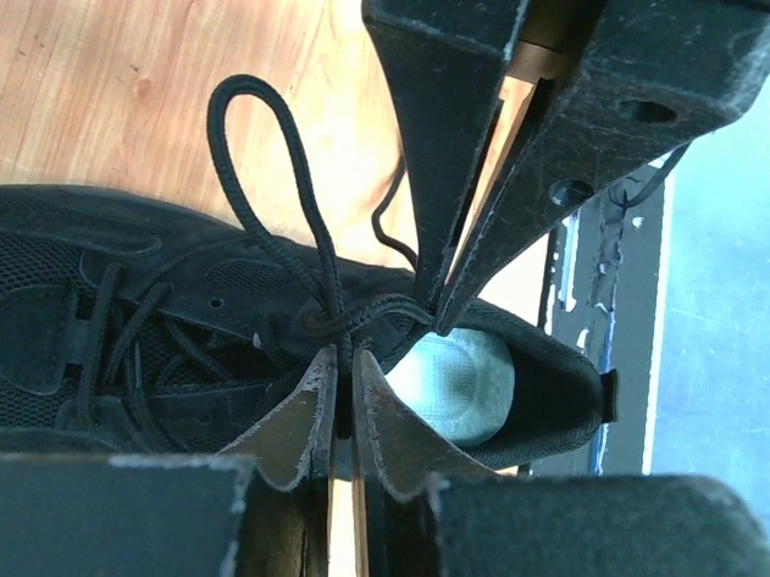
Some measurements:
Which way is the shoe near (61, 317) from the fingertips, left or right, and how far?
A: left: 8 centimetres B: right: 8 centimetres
A
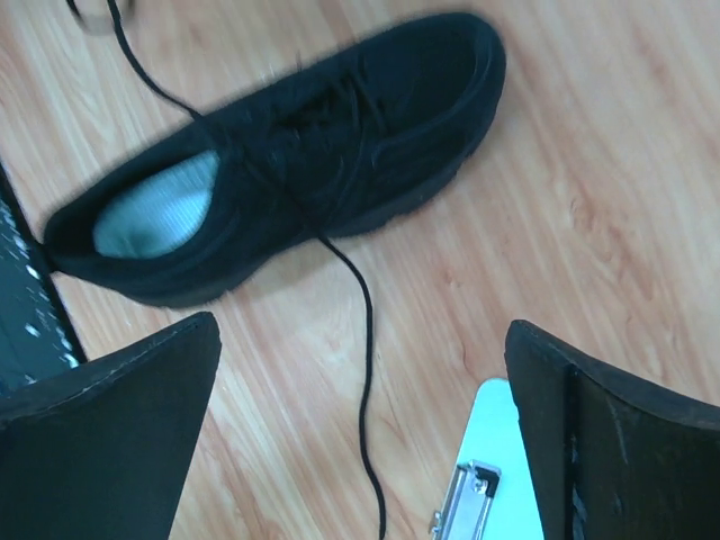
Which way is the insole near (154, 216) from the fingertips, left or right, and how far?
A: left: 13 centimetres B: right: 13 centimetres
A
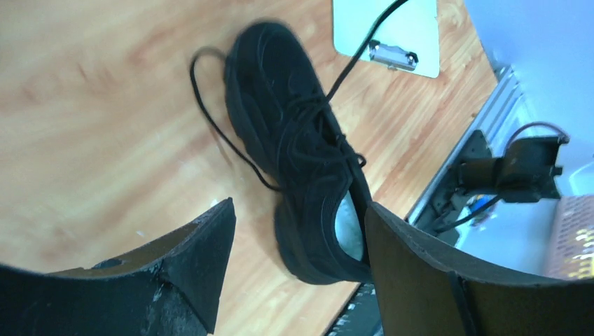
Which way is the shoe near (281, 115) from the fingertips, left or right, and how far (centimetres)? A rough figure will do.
left: 2 centimetres
